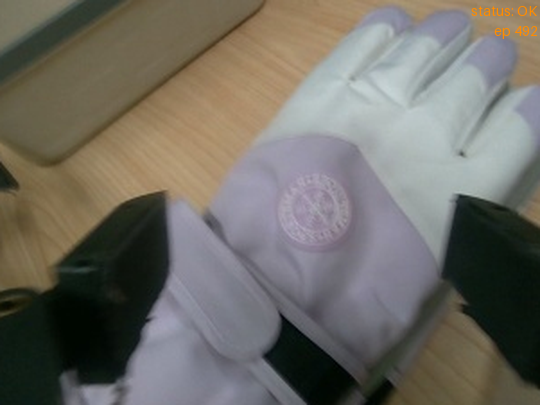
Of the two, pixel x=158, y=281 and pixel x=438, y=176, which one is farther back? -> Comparing pixel x=158, y=281 with pixel x=438, y=176, the object at greater depth is pixel x=438, y=176.
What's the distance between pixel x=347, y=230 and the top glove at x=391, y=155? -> A string stretched from pixel x=347, y=230 to the top glove at x=391, y=155 would measure 0.040 m.
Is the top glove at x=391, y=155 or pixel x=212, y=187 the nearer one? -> Between the top glove at x=391, y=155 and pixel x=212, y=187, the one closer to the camera is the top glove at x=391, y=155.
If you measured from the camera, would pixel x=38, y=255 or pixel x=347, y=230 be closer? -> Of the two, pixel x=38, y=255 and pixel x=347, y=230, the one nearest the camera is pixel x=347, y=230.
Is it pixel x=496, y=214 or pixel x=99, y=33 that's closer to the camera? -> The nearer to the camera, of pixel x=496, y=214 and pixel x=99, y=33, is pixel x=496, y=214.
